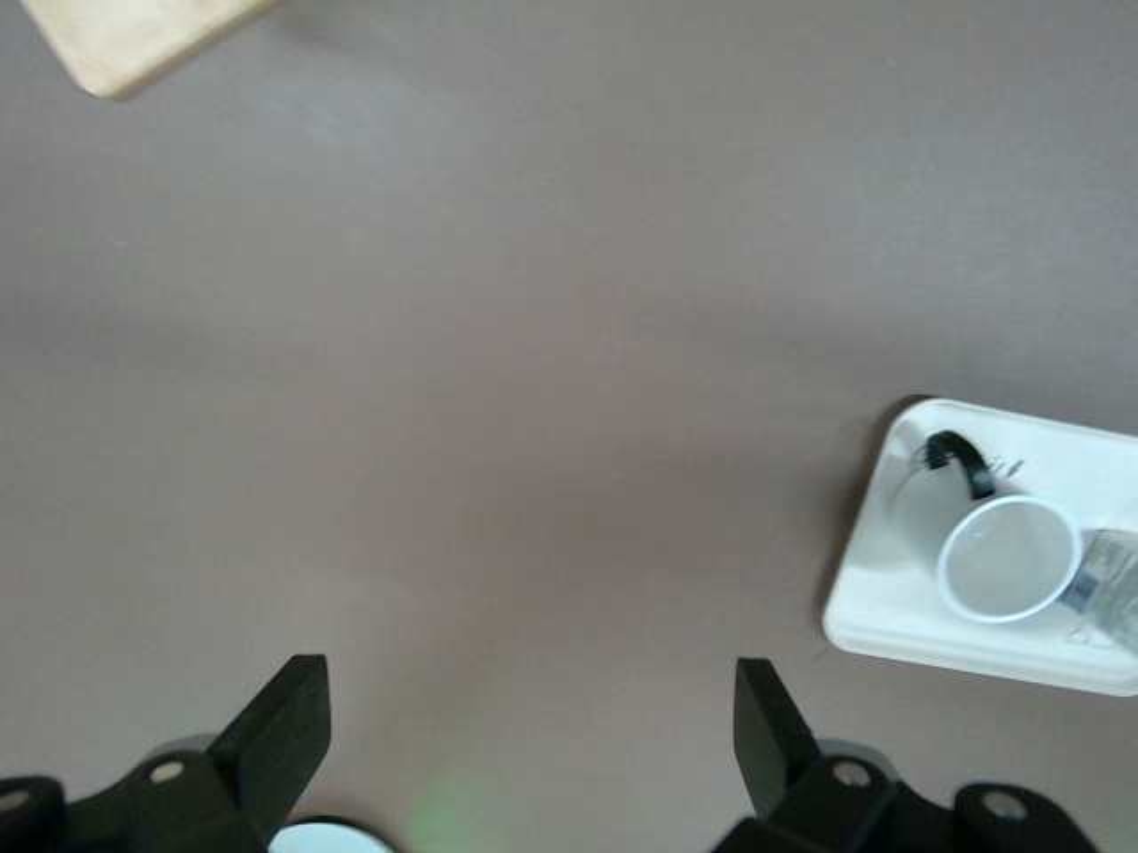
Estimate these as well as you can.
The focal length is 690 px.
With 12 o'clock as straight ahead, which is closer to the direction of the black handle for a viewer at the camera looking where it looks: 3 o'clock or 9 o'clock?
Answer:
3 o'clock
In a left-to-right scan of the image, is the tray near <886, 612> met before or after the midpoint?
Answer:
after
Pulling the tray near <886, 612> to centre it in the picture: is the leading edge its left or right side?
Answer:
left
